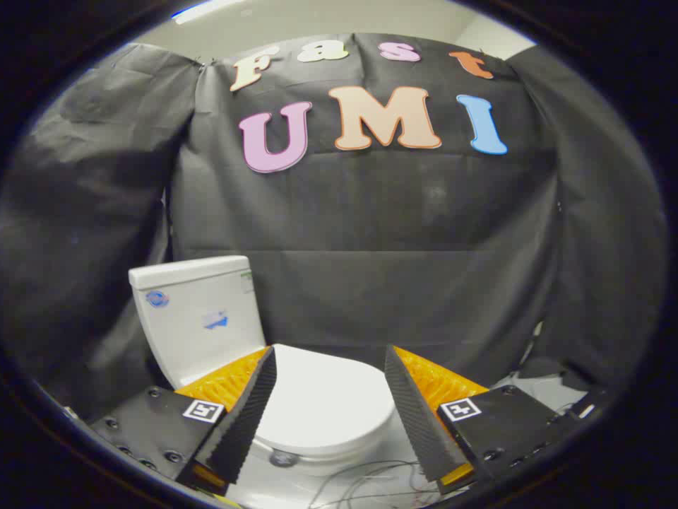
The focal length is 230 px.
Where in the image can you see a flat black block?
(151, 432)

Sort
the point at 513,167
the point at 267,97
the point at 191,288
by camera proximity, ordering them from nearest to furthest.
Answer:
the point at 191,288
the point at 513,167
the point at 267,97

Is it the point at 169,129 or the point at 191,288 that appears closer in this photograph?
the point at 191,288

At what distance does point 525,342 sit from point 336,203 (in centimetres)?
91.1

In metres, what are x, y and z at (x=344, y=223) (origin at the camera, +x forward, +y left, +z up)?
(0.669, -0.016, 0.103)

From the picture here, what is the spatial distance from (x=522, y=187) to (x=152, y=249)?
1.31m

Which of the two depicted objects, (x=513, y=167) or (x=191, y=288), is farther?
(x=513, y=167)

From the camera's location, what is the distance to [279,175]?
26.91 inches

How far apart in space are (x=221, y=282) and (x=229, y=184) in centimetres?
42.1

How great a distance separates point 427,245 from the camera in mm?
638

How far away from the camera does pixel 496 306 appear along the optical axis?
0.62 m

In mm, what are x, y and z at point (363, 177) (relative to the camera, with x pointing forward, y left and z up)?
(647, -72, 260)

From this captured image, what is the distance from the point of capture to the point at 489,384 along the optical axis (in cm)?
63.8

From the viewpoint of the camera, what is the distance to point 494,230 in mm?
601

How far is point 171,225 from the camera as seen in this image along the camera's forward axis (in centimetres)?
72.5

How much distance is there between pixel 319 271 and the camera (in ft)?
2.28

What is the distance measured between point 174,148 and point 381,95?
0.81 m

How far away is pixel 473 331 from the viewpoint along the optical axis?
0.64 meters
